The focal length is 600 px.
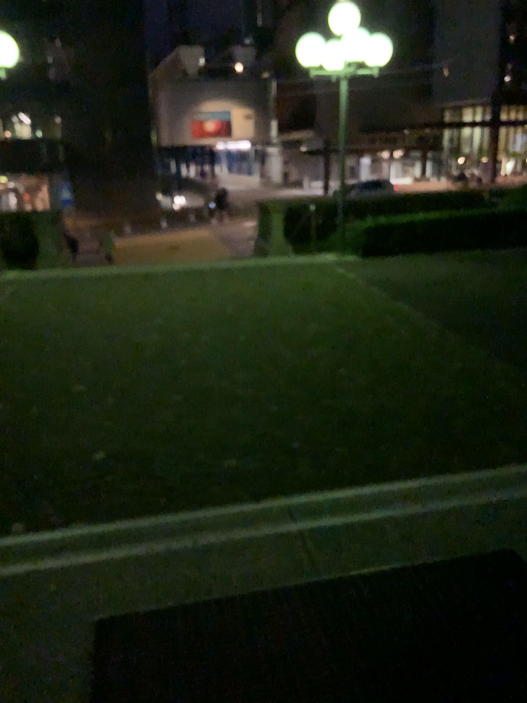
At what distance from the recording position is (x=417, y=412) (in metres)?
4.47

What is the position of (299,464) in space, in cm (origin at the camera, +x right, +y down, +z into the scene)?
(23, 77, 379)

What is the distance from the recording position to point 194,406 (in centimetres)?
473

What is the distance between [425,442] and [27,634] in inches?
110

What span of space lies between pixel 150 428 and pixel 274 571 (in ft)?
7.66

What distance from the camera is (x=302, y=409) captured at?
4.62 meters

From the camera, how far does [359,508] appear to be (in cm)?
264

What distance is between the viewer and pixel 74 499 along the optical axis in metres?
3.44

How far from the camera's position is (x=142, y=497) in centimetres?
348

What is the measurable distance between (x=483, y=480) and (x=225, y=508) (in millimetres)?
1225

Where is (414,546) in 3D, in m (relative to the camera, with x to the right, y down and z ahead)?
(0.59, 0.78, 2.31)

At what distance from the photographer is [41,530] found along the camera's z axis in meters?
3.11

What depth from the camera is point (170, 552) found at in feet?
7.66

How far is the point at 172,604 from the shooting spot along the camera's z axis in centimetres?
205

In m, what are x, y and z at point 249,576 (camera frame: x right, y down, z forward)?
(-0.05, 0.85, 2.17)
